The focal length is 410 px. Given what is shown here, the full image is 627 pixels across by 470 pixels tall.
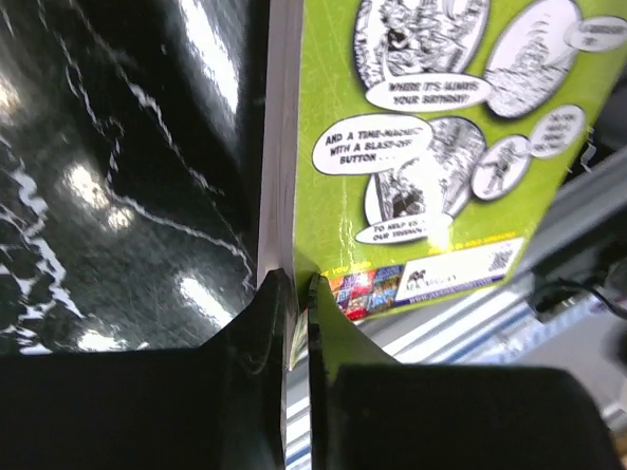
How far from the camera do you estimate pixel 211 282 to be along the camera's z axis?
0.164m

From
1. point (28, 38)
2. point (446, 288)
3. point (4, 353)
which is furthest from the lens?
point (446, 288)

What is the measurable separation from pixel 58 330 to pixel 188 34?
0.372 feet

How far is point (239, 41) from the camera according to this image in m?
0.115

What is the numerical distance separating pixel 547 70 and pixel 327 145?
0.076 metres

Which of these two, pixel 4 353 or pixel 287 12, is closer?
pixel 287 12

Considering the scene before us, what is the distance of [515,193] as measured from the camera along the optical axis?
161 mm

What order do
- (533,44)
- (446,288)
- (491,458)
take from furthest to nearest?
(446,288) → (533,44) → (491,458)

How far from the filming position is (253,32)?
0.377ft

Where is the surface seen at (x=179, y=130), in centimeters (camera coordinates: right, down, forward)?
(-4.0, -3.2, 12.3)

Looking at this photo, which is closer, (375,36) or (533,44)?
(375,36)

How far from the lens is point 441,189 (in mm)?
139

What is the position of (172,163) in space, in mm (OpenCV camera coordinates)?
(-44, -23, 128)

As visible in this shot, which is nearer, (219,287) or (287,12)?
(287,12)

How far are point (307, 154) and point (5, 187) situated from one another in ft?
0.278

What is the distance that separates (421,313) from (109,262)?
0.175m

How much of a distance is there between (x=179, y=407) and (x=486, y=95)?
0.399ft

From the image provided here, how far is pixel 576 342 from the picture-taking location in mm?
381

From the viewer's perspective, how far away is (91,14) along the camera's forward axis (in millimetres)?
97

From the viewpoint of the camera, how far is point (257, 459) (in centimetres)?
6.8

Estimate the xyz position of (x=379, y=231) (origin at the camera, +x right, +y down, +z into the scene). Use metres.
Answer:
(0.022, -0.001, 0.138)

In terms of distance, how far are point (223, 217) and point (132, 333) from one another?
6.3 centimetres

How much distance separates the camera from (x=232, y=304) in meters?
0.176
